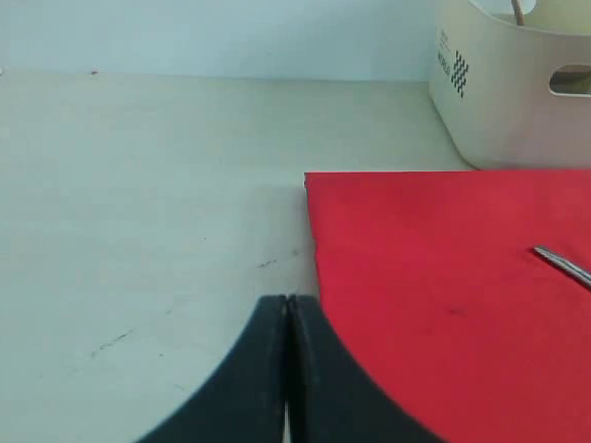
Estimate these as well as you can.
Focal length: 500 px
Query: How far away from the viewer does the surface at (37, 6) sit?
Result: 0.589 m
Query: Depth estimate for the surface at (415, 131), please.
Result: 0.553 m
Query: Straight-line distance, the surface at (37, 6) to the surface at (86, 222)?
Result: 0.342 m
